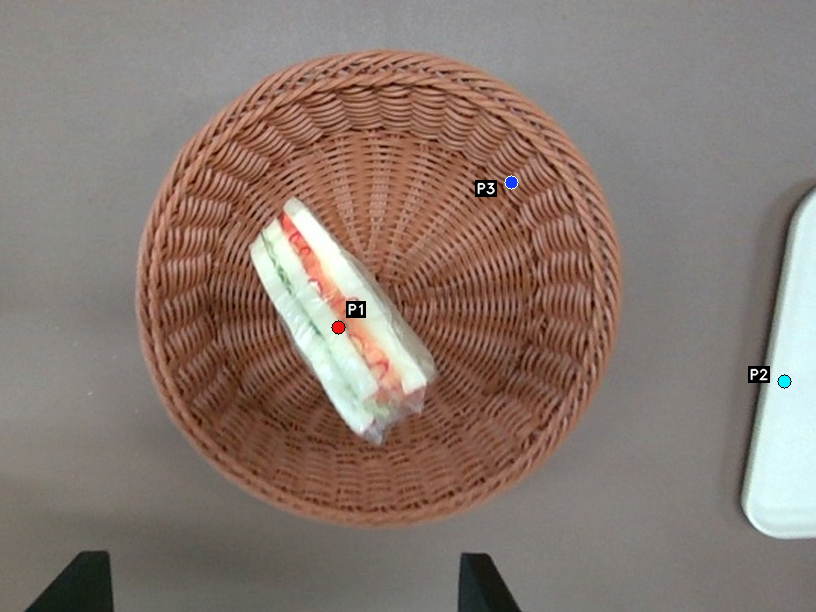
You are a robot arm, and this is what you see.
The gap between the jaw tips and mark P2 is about 42.1 centimetres.
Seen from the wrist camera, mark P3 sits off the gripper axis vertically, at 13.4 centimetres up.
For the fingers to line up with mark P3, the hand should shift 12.2 centimetres to the right.
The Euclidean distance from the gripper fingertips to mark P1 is 17.1 centimetres.
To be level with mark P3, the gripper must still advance 22.1 centimetres.
